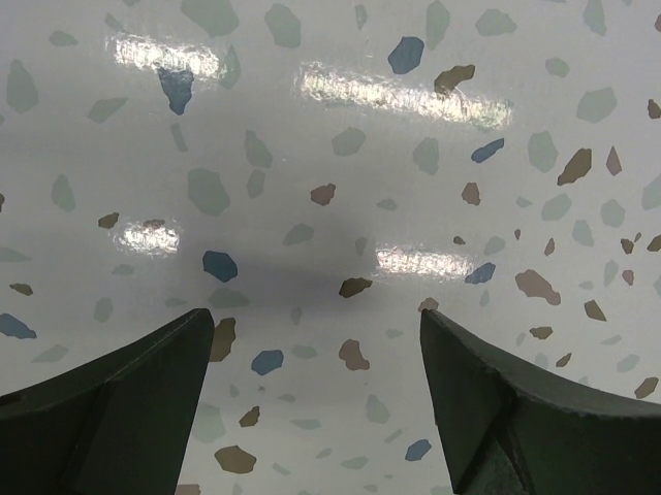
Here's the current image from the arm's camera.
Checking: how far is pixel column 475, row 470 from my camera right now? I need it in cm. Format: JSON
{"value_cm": 9.3}

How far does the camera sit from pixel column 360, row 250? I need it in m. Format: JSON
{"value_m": 0.178}

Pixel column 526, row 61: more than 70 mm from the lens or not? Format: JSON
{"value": true}

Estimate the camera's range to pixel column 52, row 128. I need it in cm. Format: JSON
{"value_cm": 14.5}

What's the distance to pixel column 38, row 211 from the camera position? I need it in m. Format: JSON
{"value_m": 0.152}

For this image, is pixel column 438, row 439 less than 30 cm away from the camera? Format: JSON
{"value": true}

